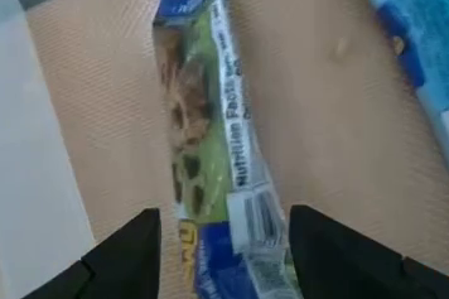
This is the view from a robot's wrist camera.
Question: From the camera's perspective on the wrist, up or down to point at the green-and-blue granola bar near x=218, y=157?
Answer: up

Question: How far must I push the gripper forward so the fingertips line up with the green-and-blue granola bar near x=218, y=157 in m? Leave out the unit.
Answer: 0.014

